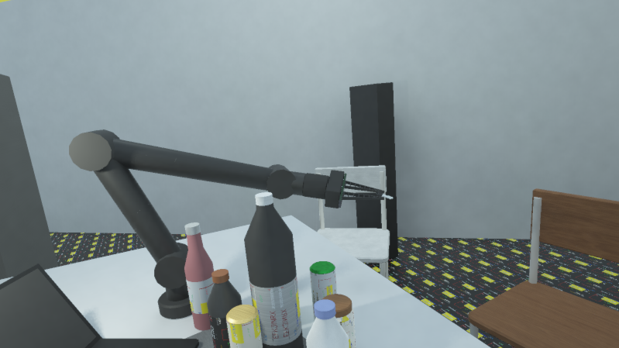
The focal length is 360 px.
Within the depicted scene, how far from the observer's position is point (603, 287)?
7.320 feet

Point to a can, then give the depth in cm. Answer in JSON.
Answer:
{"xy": [245, 341], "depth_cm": 57.3}

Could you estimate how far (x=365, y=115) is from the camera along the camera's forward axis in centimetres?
270.6

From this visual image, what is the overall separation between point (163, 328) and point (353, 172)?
60.31 inches

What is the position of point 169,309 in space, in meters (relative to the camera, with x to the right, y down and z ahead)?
(-0.322, 0.312, 0.812)

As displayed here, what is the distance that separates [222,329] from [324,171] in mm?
1613

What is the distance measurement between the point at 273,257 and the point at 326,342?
17.0 cm

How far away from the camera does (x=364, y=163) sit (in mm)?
2818

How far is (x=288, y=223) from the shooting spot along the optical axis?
4.618 feet

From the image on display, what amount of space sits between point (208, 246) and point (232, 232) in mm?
142

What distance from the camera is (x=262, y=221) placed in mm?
617

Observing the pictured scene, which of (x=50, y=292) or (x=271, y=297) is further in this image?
(x=50, y=292)

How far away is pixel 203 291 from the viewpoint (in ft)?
2.464

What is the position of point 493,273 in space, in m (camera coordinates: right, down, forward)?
(1.254, 0.677, 2.493)

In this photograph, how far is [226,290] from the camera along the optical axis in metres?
0.633

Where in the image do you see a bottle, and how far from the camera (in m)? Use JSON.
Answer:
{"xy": [328, 343], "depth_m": 0.493}

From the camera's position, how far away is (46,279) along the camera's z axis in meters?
0.719

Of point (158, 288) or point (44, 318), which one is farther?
point (158, 288)

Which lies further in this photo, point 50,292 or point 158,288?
point 158,288
